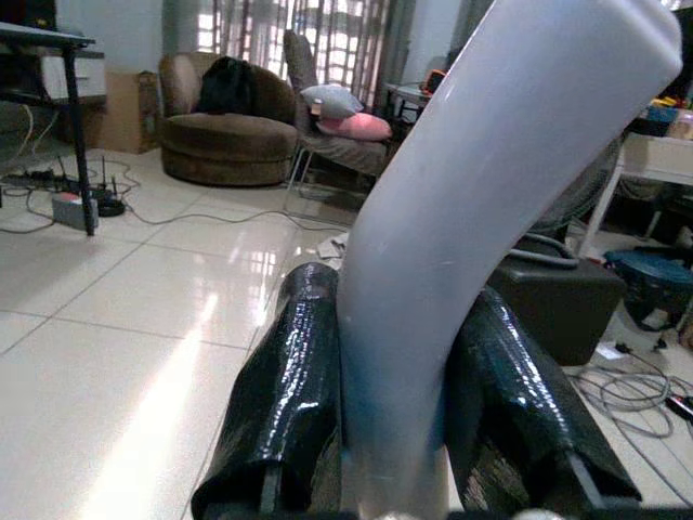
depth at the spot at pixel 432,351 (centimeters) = 7
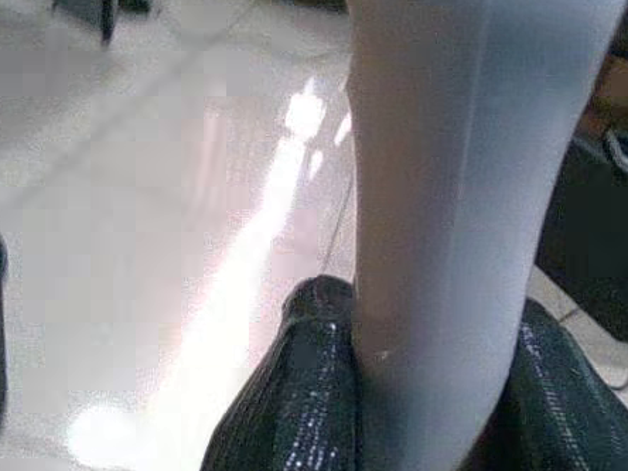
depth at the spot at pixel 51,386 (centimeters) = 75
